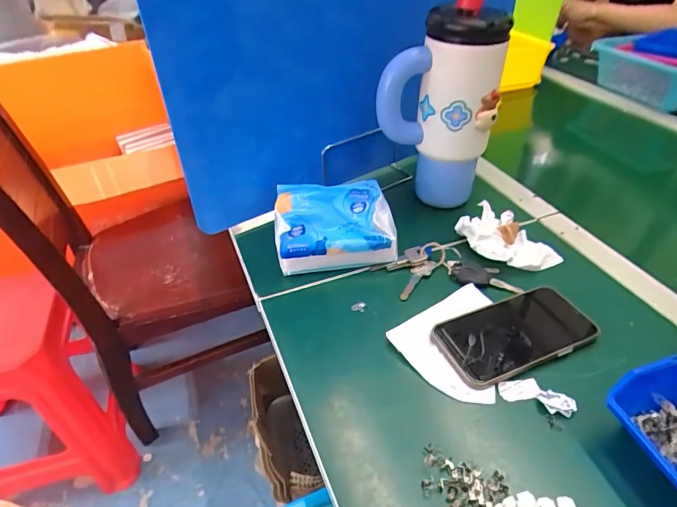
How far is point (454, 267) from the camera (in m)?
0.508
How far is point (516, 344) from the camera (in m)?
0.441
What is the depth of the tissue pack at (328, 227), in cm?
52.3
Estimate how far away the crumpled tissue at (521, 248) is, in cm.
54.0
